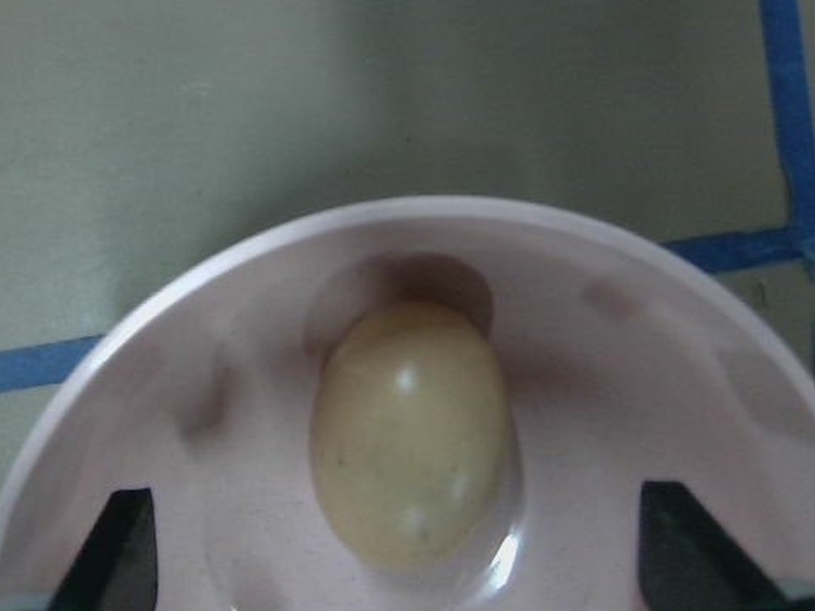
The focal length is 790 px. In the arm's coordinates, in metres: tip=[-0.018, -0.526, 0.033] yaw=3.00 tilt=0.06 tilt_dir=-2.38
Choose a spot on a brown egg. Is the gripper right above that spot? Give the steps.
Brown egg: pixel (412, 434)
Where the gripper would land: (390, 505)
Error right in the image ≈ 0.005 m
Error up in the image ≈ 0.015 m
Image right, in the arm's axes = (cos(yaw), sin(yaw)) = (cos(3.00), sin(3.00)) = (-0.990, 0.141)
Image up, in the arm's axes = (-sin(yaw), cos(yaw)) = (-0.141, -0.990)
Move = error right × image right + error up × image up = 0.005 × (-0.990, 0.141) + 0.015 × (-0.141, -0.990) = (-0.007, -0.014) m
Target = tip + move = (-0.018, -0.526) + (-0.007, -0.014) = (-0.025, -0.540) m
Distance to move = √((-0.007)² + (-0.014)²) = 0.016 m
Lined up (within 0.02 m)? 0.016 < 0.02, so yes
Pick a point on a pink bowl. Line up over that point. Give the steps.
Pink bowl: pixel (205, 340)
Where the gripper would land: (390, 505)
Error right in the image ≈ -0.038 m
Error up in the image ≈ 0.032 m
Image right, in the arm's axes = (cos(yaw), sin(yaw)) = (cos(3.00), sin(3.00)) = (-0.990, 0.141)
Image up, in the arm's axes = (-sin(yaw), cos(yaw)) = (-0.141, -0.990)
Move = error right × image right + error up × image up = -0.038 × (-0.990, 0.141) + 0.032 × (-0.141, -0.990) = (0.033, -0.037) m
Target = tip + move = (-0.018, -0.526) + (0.033, -0.037) = (0.015, -0.563) m
Distance to move = √(0.033² + (-0.037)²) = 0.050 m
Already lined up (within 0.02 m)? 0.050 ≥ 0.02, so no
